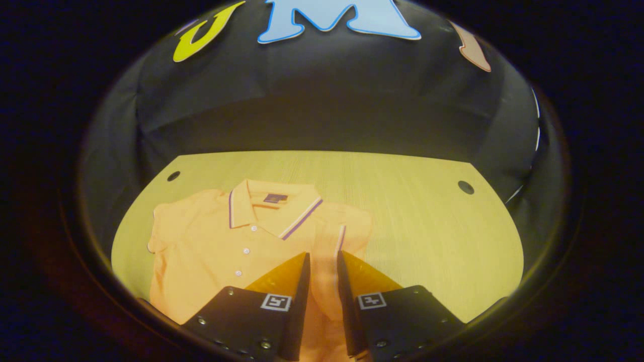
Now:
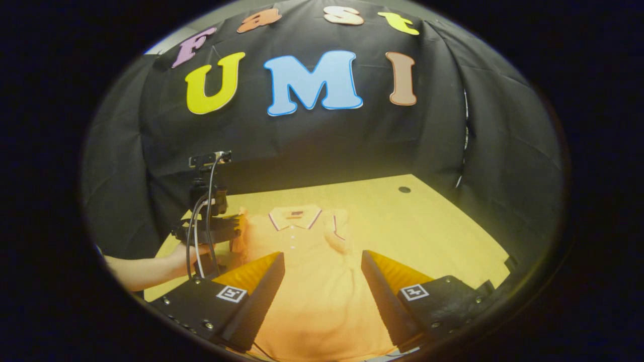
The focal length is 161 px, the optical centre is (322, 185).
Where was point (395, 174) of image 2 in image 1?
[454, 158]
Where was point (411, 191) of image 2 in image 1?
[474, 192]
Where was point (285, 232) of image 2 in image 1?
[240, 235]
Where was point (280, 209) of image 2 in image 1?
[252, 185]
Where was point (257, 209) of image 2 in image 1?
[223, 179]
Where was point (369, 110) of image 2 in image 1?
[430, 52]
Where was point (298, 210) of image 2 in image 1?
[280, 192]
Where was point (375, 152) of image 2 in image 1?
[433, 115]
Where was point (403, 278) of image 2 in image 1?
on the gripper
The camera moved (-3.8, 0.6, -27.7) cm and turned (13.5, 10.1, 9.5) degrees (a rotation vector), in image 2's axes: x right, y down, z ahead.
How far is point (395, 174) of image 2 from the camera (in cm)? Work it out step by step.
Match in image 1: (454, 158)
Lens distortion: too large to triangulate
Estimated depth ~ 73.8 cm
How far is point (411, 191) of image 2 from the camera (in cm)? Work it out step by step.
Match in image 1: (474, 192)
Lens distortion: too large to triangulate
Estimated depth ~ 60.9 cm
